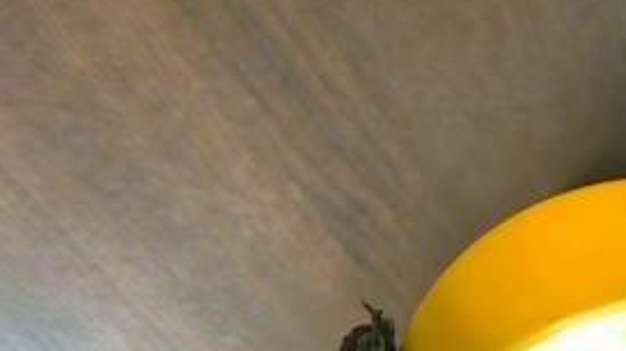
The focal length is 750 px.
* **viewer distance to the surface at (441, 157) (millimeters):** 270
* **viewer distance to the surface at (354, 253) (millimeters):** 268
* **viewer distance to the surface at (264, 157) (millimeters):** 239
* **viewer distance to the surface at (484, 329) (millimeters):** 80
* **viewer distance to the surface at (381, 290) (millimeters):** 278
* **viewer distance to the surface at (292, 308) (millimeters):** 263
